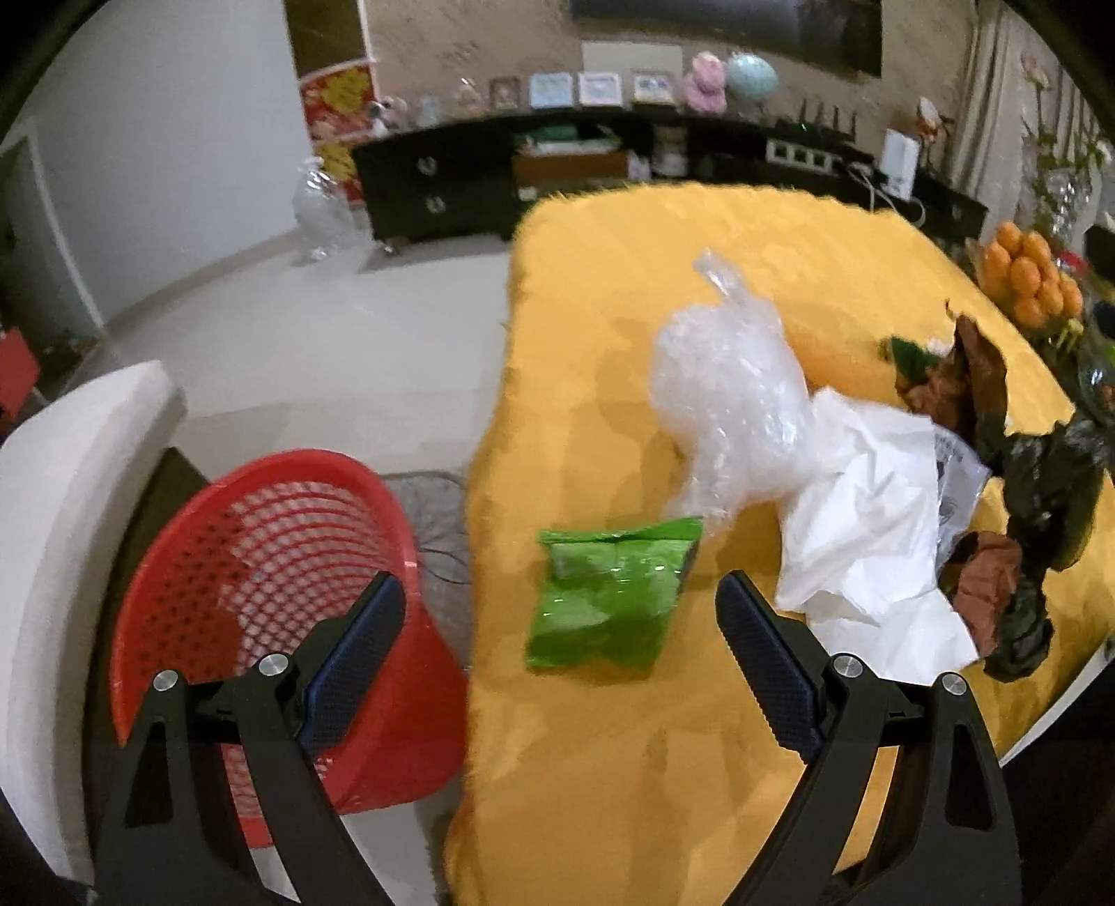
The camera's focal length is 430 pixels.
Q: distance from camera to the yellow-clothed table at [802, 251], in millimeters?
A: Roughly 357 mm.
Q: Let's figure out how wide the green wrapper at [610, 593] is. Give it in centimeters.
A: About 4.9 cm, judging by the image.
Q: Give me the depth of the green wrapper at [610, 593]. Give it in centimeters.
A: I'd say 14.4 cm.
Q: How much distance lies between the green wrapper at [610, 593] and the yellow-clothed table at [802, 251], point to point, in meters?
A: I'd say 0.413 m.
